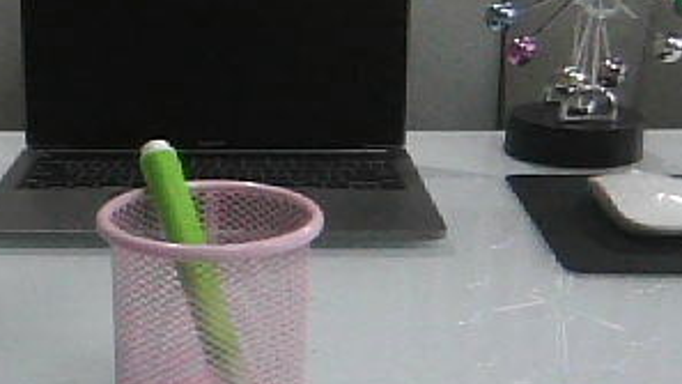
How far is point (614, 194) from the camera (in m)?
0.724
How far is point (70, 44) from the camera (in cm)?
88.4
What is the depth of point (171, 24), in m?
0.874
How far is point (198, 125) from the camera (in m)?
0.892
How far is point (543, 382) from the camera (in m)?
0.536
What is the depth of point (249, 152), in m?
0.892
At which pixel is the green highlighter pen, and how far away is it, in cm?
(175, 194), 46.8 cm
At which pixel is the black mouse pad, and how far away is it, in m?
(577, 219), 0.756 m
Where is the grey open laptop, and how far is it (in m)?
(253, 26), 0.872 m
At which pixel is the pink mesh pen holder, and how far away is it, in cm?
(212, 279), 42.0 cm
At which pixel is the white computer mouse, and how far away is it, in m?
(648, 203), 0.706 m
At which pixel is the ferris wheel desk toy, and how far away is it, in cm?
(561, 31), 112.0 cm
